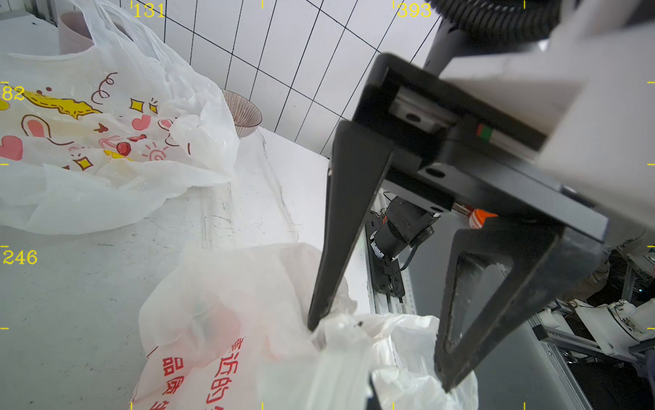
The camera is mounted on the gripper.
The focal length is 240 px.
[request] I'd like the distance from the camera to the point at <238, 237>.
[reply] I'd estimate 37.7cm.
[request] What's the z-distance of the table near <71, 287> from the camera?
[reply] Depth: 25.3cm.
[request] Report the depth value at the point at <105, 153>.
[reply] Approximately 31.8cm.
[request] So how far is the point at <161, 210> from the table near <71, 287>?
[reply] ~11.8cm
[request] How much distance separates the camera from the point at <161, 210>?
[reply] Somewhere near 34.4cm.
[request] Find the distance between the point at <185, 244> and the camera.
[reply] 33.1cm from the camera.
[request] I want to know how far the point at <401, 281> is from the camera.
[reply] About 47.8cm from the camera.
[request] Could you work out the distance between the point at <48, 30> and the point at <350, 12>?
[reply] That's roughly 55.4cm.
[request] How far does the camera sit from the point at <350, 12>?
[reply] Roughly 49.8cm from the viewpoint.
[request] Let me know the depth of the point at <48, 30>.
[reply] Maybe 46.0cm.
